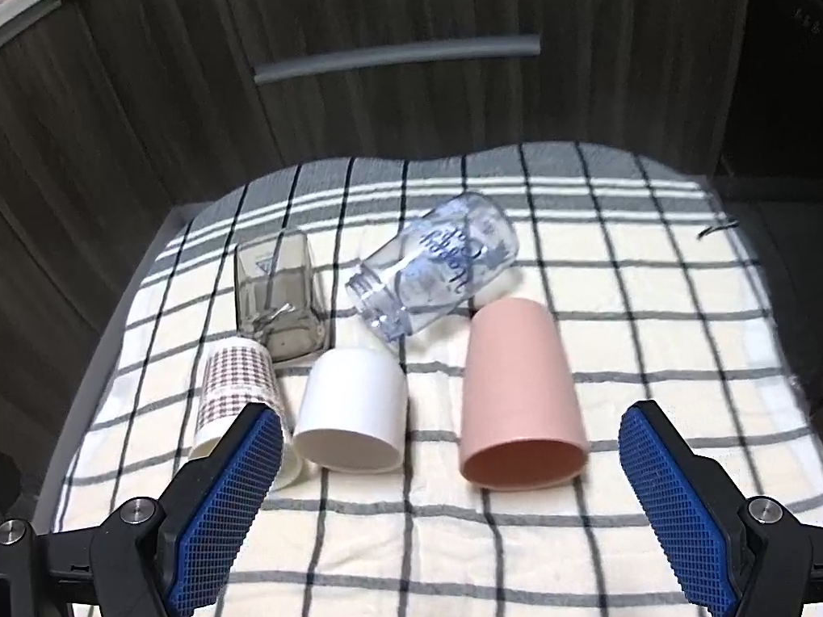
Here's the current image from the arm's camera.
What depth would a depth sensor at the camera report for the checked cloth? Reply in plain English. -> 24 centimeters from the camera.
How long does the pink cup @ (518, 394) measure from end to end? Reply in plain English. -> That's around 12 centimeters.
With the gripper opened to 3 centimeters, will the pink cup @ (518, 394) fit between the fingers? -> no
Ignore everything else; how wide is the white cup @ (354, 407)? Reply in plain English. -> That'd be about 6 centimeters.
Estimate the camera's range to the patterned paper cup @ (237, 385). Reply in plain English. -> I'd estimate 29 centimeters.
